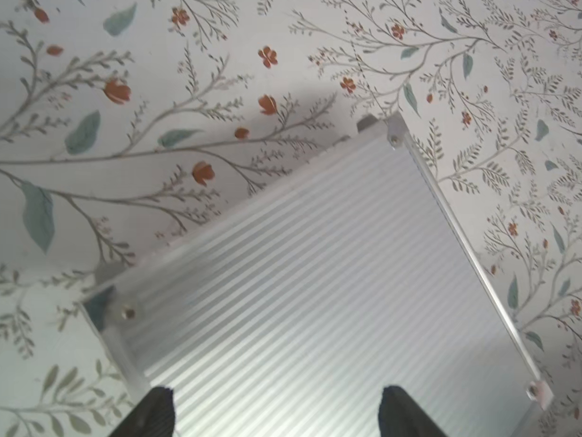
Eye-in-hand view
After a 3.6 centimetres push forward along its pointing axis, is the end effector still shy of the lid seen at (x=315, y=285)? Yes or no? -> Yes.
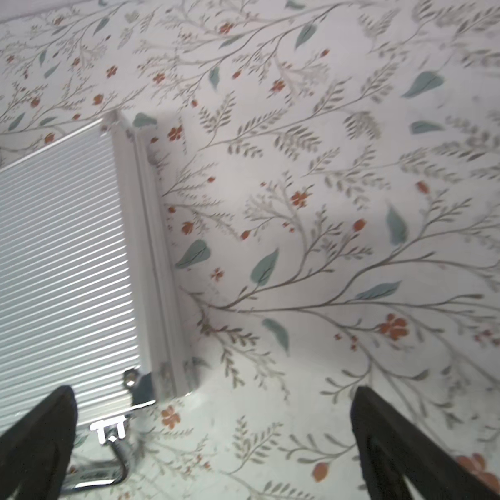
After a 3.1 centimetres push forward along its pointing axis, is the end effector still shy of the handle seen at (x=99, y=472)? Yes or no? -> Yes.
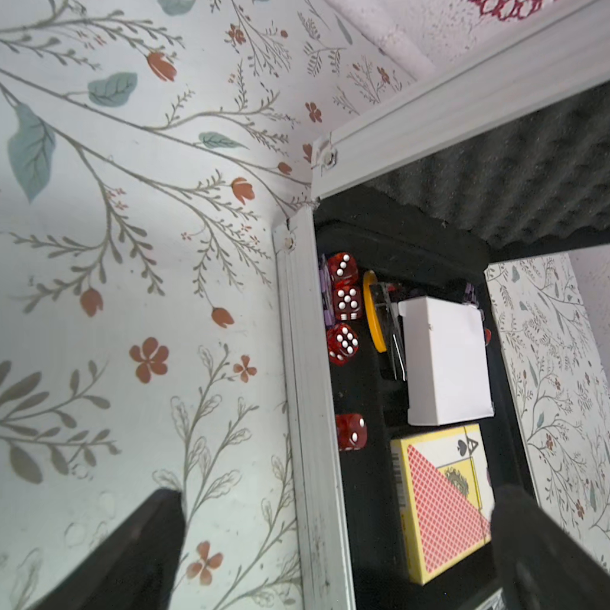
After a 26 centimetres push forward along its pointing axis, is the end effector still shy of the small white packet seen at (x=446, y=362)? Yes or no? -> No.
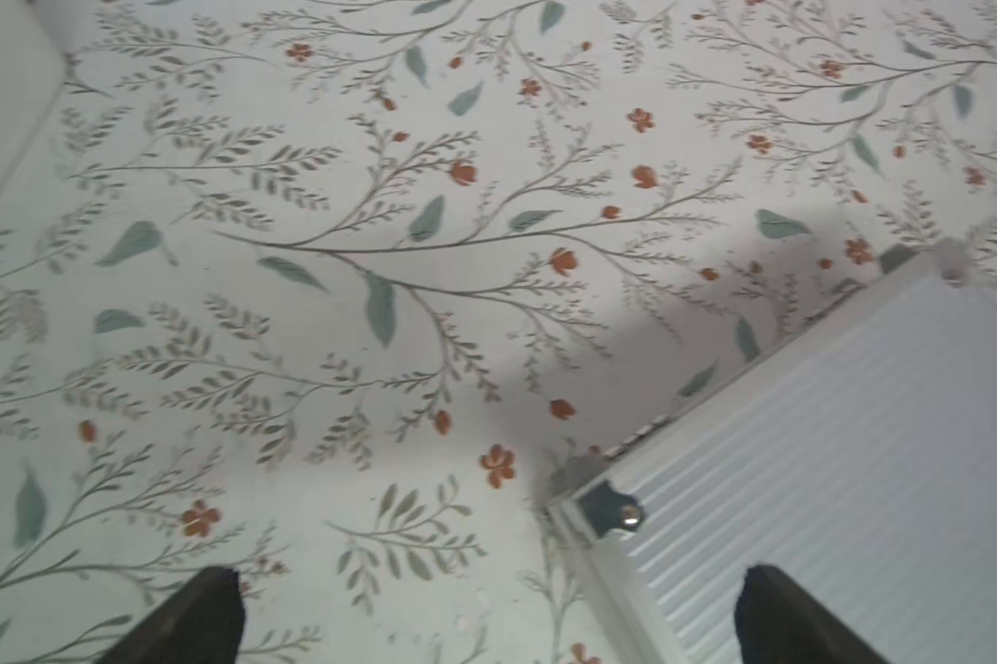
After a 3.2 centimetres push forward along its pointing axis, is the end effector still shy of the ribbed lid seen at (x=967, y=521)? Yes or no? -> Yes.
